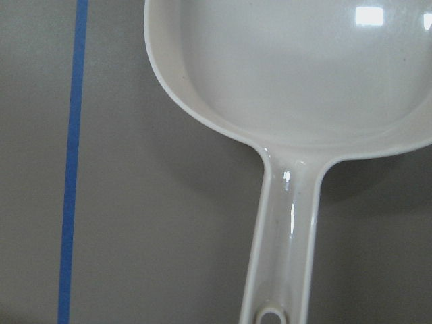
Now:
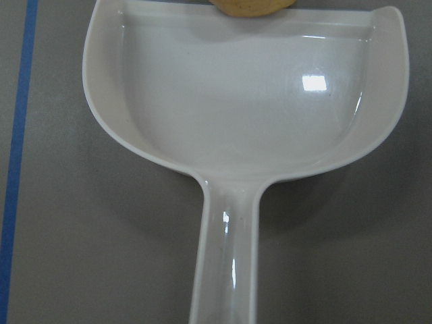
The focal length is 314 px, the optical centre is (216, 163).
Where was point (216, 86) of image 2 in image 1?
[277, 43]
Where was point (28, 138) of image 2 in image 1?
[86, 89]
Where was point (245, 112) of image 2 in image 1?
[307, 74]
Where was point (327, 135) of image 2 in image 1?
[394, 105]
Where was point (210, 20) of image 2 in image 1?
out of view
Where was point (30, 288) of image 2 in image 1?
[91, 231]
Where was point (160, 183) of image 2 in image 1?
[214, 144]
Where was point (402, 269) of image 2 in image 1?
out of view
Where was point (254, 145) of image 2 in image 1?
[313, 111]
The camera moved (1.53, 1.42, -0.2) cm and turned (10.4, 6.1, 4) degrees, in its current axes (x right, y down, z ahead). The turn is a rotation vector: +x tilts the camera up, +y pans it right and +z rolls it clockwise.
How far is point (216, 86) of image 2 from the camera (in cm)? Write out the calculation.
Same point in image 1: (277, 43)
Lens distortion: small
Without the rotation = (277, 43) rotated by (-10.4, -6.1, -4) degrees = (235, 103)
Parallax in x = 235 − 216 = 19 px
Pixels from centre = 235 − 216 = 19 px
Depth = (focal length × move right − pixels from centre × move ahead) / parallax = (314 × 1.53 − 19 × (-0.2)) / 19 = (480.42 − (-3.8)) / 19 = 484.22 / 19 = 25.5 cm
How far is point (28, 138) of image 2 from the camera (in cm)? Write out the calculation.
Same point in image 1: (86, 89)
Lens distortion: small
Without the rotation = (86, 89) rotated by (-10.4, -6.1, -4) degrees = (45, 156)
Parallax in y = 156 − 138 = 18 px
Pixels from centre = 156 − 163 = -7 px
Depth = (focal length × move down − pixels from centre × move ahead) / parallax = (314 × 1.42 − (-7) × (-0.2)) / 18 = (445.88 − 1.4) / 18 = 444.48 / 18 = 24.7 cm
